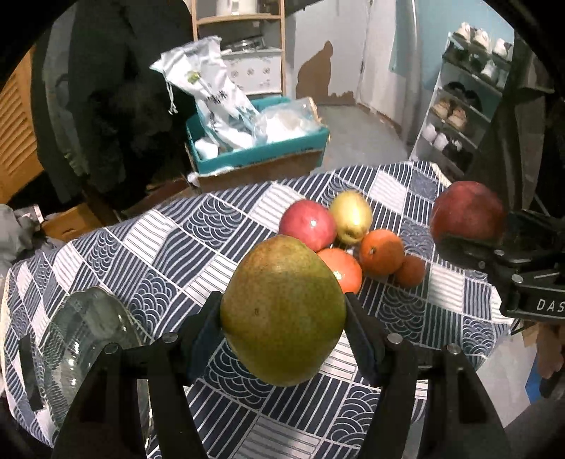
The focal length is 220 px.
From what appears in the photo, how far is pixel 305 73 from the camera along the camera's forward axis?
127.5 cm

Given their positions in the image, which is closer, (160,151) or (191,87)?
(191,87)

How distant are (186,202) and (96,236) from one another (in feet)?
0.611

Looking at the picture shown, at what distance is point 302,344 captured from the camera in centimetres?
8.0

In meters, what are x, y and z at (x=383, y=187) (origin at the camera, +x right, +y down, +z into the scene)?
(0.191, -0.094, 0.365)

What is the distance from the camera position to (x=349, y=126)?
1308 mm

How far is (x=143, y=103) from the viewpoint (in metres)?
0.398

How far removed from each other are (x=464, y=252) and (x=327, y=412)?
0.197m

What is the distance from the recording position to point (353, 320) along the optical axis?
0.089 m

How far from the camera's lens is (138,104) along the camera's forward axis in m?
0.399

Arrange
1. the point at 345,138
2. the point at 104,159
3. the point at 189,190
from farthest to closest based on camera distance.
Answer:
the point at 345,138 → the point at 189,190 → the point at 104,159

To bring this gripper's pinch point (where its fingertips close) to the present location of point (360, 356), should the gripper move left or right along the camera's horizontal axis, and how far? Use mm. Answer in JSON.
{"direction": "right", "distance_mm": 33}

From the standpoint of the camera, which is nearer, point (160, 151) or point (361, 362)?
point (361, 362)

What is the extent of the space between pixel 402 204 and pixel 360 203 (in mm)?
154

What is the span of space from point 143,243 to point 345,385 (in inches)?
12.63

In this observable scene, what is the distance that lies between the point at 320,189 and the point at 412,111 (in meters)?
1.330

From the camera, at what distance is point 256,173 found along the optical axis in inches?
20.40

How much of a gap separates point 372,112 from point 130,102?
175.8 cm

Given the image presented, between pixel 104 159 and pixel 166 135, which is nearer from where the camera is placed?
pixel 104 159

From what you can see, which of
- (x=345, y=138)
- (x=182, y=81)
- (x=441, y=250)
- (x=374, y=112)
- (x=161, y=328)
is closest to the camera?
(x=441, y=250)

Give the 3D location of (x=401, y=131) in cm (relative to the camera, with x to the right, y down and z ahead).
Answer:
(87.2, -76.8, 125.1)

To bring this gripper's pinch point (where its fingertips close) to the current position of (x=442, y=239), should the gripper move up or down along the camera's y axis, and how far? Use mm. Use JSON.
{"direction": "up", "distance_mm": 34}

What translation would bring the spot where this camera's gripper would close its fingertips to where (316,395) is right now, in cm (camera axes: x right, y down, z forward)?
(3.8, 13.2, 5.3)

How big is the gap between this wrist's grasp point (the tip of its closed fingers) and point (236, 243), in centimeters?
17.6

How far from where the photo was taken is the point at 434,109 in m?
0.771

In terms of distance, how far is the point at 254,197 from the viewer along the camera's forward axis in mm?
323

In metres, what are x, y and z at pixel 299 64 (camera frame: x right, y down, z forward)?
(0.132, -1.261, 1.194)
